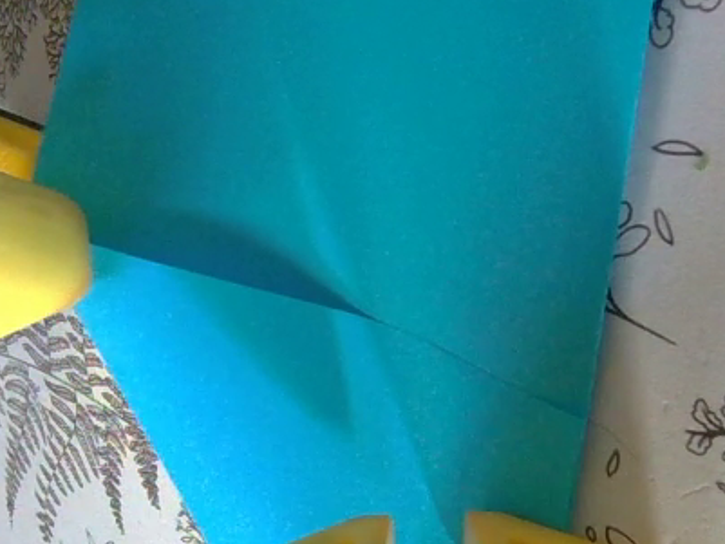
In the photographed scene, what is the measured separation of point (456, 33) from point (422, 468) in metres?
0.06

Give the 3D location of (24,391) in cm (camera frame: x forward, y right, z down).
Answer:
(19.1, -8.8, 3.1)

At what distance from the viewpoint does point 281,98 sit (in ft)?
0.34

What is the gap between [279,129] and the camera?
106 millimetres

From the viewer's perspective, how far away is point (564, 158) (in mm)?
76

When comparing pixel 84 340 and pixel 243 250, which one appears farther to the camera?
pixel 84 340

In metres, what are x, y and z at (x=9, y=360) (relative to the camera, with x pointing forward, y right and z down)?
(0.194, -0.093, 0.024)

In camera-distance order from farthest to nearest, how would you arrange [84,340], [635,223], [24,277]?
[84,340], [24,277], [635,223]

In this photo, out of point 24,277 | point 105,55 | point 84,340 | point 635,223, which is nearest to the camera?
point 635,223

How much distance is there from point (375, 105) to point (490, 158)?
0.02 metres

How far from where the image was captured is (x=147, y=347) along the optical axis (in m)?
0.13

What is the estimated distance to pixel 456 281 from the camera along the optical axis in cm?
8.8

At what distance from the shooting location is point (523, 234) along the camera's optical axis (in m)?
0.08

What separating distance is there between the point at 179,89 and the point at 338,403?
59 millimetres

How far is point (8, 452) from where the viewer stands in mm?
205

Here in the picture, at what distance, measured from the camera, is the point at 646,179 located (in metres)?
0.07

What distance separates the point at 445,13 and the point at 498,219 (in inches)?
1.00

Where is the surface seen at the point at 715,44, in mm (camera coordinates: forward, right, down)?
(65, 34, -22)

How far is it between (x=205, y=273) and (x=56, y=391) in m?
0.08

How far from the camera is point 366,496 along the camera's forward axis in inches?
4.05

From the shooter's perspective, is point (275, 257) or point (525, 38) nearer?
point (525, 38)

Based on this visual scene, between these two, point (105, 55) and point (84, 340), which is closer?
point (105, 55)

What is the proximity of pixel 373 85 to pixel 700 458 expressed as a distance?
6.0 centimetres
